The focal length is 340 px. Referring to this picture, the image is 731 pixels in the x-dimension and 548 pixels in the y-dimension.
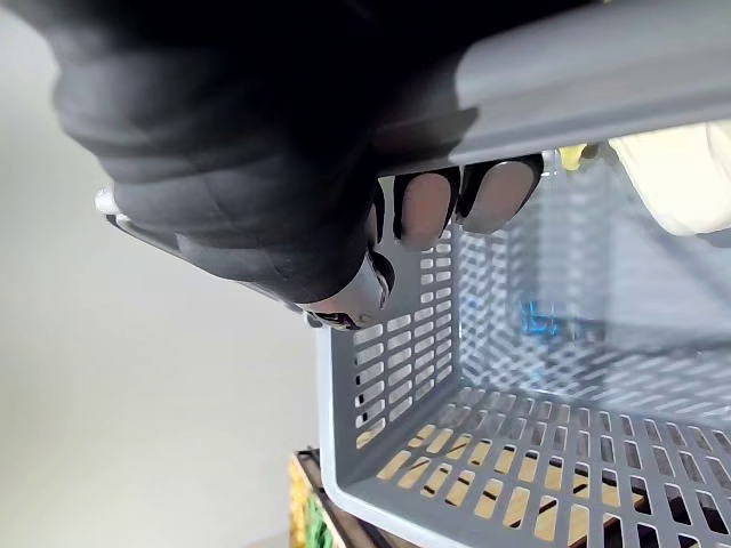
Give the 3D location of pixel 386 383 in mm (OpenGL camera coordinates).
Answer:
(24, -78, -277)

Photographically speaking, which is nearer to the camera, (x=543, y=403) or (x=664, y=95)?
(x=664, y=95)

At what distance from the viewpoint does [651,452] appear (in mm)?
233

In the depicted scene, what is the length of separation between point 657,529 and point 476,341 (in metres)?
0.182

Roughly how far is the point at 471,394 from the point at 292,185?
0.322m

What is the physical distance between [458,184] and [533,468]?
0.237m

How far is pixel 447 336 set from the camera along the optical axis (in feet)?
1.092

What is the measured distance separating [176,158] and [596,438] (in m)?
0.319

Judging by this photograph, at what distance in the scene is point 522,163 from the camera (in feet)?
0.276

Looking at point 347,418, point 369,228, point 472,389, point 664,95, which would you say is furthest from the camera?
point 472,389

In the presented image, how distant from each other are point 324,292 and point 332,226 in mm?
25

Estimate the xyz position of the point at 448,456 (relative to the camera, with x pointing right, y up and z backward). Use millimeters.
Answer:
(70, -129, -262)

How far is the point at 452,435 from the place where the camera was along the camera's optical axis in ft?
0.922

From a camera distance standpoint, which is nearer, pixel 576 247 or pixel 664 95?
pixel 664 95

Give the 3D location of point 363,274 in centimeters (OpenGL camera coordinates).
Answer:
(0.2, 0.3, -9.4)

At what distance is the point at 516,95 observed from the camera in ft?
0.201

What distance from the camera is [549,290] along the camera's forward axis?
1.014 ft

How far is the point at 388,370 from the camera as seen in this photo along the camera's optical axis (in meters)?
0.279

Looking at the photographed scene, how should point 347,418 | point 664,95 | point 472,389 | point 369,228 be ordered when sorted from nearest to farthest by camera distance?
point 664,95 < point 369,228 < point 347,418 < point 472,389

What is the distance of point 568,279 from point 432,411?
166 mm

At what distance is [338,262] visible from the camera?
0.079 metres

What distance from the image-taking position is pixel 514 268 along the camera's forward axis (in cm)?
32.1

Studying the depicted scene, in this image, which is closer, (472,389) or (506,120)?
(506,120)
